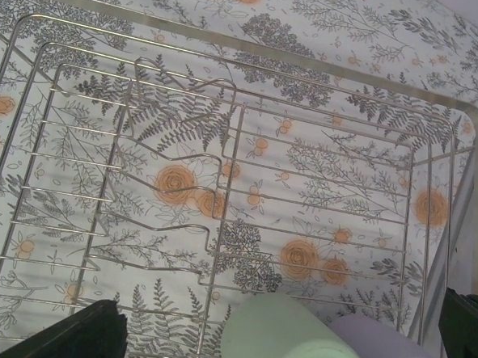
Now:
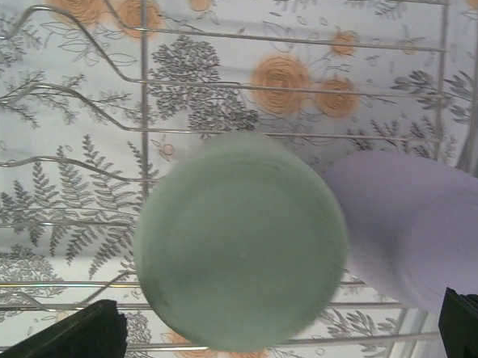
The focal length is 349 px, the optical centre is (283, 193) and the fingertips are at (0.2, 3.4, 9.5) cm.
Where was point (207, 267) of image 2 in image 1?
out of view
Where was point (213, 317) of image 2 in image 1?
out of view
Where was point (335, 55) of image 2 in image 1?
[336, 242]
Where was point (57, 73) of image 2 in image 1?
[149, 233]
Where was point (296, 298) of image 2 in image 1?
out of view
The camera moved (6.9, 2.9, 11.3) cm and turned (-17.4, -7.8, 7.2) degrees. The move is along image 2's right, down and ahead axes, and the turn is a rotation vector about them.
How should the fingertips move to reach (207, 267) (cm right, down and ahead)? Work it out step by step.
Match in image 1: out of view, so can't triangulate
Depth by eye ≈ 9.5 cm
Right of the camera = (x − centre x) × depth ÷ focal length = (207 − 283) × 9.5 ÷ 349 = -2.1 cm
Down from the camera = (y − centre y) × depth ÷ focal length = (267 − 193) × 9.5 ÷ 349 = 2.0 cm
From the fingertips = (right, down, depth) − fingertips = (-2.1, 2.0, 9.5) − (0.2, 3.4, 9.5) = (-2.3, -1.4, 0.0) cm
Is that point where the fingertips would close? maybe
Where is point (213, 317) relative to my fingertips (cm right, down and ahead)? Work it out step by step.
Match in image 1: out of view, so can't triangulate
Depth by eye ≈ 9.8 cm
Right of the camera = (x − centre x) × depth ÷ focal length = (213 − 283) × 9.8 ÷ 349 = -2.0 cm
Down from the camera = (y − centre y) × depth ÷ focal length = (317 − 193) × 9.8 ÷ 349 = 3.5 cm
From the fingertips = (right, down, depth) − fingertips = (-2.0, 3.5, 9.8) − (0.2, 3.4, 9.5) = (-2.2, 0.1, 0.3) cm
Is that point where the fingertips would close? maybe
